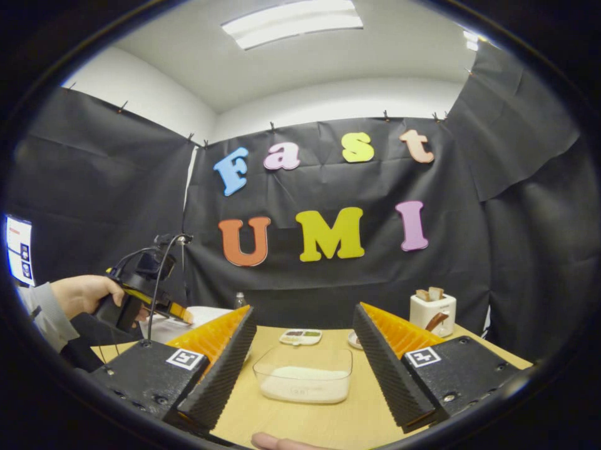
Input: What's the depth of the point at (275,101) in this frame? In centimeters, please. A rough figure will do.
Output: 188 centimeters
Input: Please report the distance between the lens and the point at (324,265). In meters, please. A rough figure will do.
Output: 1.06 meters
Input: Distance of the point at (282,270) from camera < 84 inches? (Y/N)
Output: Y
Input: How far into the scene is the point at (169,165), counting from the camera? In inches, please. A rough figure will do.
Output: 44 inches
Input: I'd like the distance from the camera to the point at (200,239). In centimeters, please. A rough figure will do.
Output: 115 centimeters
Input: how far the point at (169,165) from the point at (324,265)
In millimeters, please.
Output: 1246 millimeters
